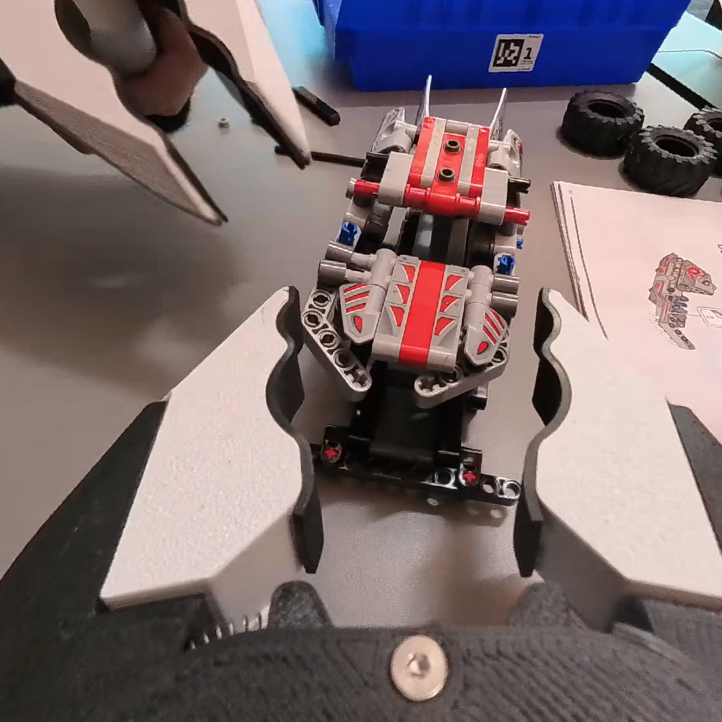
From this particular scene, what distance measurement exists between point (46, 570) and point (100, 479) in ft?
0.05

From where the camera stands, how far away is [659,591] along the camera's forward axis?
0.191 feet

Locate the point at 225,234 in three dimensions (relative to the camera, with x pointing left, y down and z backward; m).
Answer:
(0.070, -0.070, -0.268)

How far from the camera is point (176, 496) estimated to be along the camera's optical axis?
77mm

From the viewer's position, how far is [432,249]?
159 millimetres

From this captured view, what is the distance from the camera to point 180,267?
0.829ft

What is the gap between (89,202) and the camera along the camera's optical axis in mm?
284

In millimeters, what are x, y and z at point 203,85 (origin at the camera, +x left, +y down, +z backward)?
(115, -212, -372)

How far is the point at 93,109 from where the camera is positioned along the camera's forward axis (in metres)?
0.14

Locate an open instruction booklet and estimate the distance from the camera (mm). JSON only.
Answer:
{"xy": [715, 318], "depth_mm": 226}

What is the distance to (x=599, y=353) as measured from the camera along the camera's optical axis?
3.83 inches

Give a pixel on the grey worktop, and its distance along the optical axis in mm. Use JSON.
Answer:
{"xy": [31, 318], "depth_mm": 234}

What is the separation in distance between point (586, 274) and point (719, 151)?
17.4cm

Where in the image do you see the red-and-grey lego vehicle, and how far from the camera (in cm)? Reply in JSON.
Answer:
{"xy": [422, 294], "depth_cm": 14.2}

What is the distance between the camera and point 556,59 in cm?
36.8
